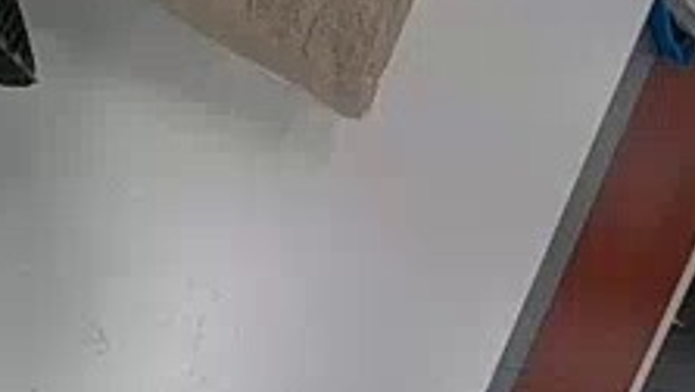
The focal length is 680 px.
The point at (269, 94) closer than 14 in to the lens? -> yes
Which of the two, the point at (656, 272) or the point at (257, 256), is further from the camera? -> the point at (656, 272)
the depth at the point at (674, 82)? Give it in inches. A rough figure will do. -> ~87 in
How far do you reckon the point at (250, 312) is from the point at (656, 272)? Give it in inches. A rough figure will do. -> ~99 in
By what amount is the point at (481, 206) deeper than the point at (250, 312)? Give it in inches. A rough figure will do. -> ~3 in
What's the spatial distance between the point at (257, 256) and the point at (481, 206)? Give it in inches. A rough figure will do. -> ~5 in
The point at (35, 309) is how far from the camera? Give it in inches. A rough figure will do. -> ~9 in
